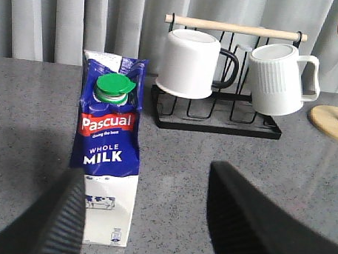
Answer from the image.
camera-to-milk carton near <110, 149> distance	0.341 m
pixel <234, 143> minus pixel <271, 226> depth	0.549 m
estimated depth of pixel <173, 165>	0.550 m
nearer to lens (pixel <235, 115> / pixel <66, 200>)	Pixel <66, 200>
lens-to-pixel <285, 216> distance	0.086 m
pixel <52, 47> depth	0.747 m
